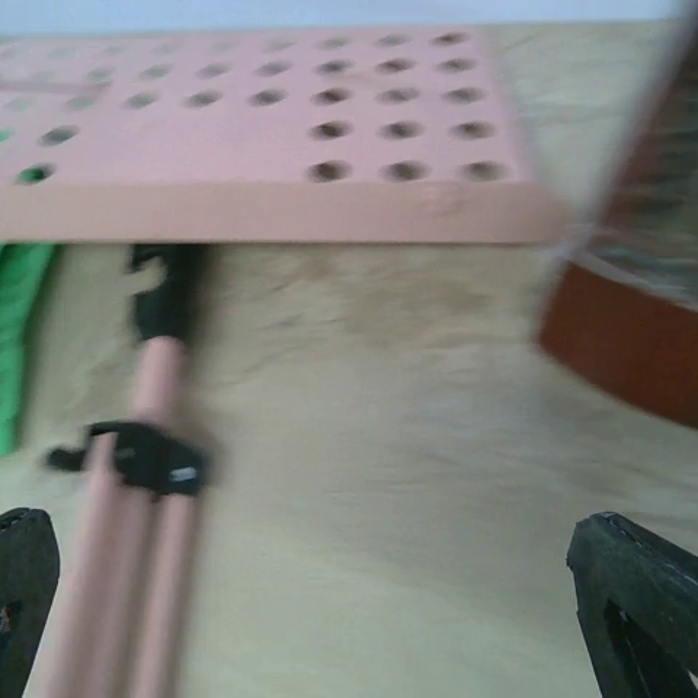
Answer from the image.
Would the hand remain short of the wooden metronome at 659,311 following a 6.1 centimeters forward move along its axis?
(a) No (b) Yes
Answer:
(b)
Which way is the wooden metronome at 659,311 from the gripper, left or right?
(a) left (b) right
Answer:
(b)
